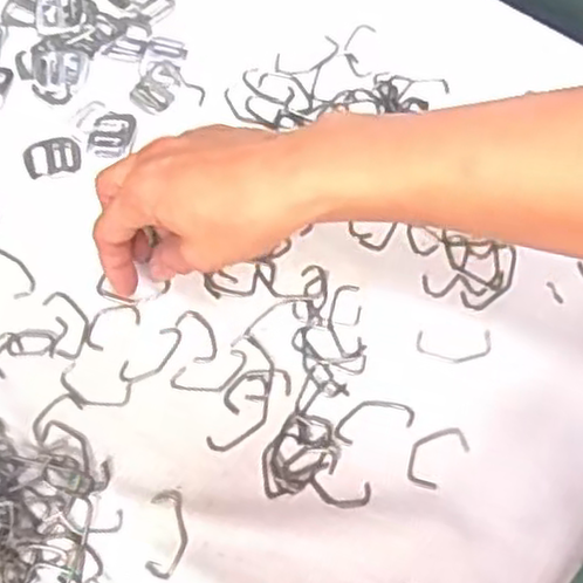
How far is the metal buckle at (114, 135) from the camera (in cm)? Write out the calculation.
Endpoints: (88, 135), (135, 135)
Actual size ≈ 2.7 cm
Apparent size = 135 - 88 = 47 px
Focal length ≈ 830 px
Depth = focal length × actual size / apparent size = 830 × 2.7 / 47 = 47.7 cm
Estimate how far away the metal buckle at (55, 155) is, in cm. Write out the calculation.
Endpoints: (23, 162), (81, 152)
Actual size ≈ 3.4 cm
Apparent size = √((81 - 23)² + (162 - 152)²) = 59 px
Depth = focal length × actual size / apparent size = 830 × 3.4 / 59 = 47.8 cm
